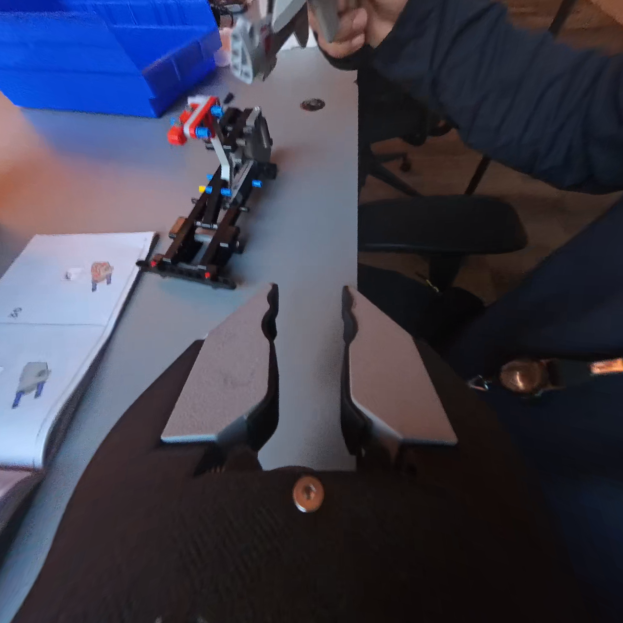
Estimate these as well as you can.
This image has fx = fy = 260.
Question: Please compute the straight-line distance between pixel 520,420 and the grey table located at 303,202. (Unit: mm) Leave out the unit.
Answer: 245

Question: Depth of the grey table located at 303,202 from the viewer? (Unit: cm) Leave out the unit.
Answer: 26.4

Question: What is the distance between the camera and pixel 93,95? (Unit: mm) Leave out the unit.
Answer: 361

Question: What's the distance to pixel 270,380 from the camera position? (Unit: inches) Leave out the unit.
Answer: 3.1

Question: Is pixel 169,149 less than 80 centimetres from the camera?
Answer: yes

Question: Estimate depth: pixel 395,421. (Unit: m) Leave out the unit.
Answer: 0.067

